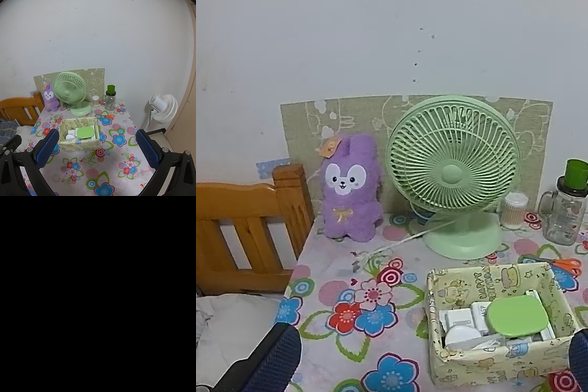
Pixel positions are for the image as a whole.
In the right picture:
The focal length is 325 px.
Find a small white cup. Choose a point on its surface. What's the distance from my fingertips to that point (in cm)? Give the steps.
Where the fingertips would meet: at (432, 317), depth ≈ 13.1 cm
Small white cup: at (515, 209), depth ≈ 70.0 cm
Forward = object depth - fingertip depth = 70.0 - 13.1 = 56.9 cm
Right of the fingertips ≈ 18.2 cm
Down from the fingertips ≈ -8.6 cm
Total distance = √(forward² + right² + down²) = √(56.9² + 18.2² + (-8.6)²) = 60.4 cm
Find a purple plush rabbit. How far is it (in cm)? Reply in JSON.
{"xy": [351, 186], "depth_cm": 63.9}
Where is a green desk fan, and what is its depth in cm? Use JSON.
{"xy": [453, 171], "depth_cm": 48.6}
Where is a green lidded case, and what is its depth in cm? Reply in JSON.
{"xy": [518, 315], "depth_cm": 45.9}
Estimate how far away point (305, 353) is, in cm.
46.4
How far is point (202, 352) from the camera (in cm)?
50.0
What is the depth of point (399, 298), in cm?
56.4
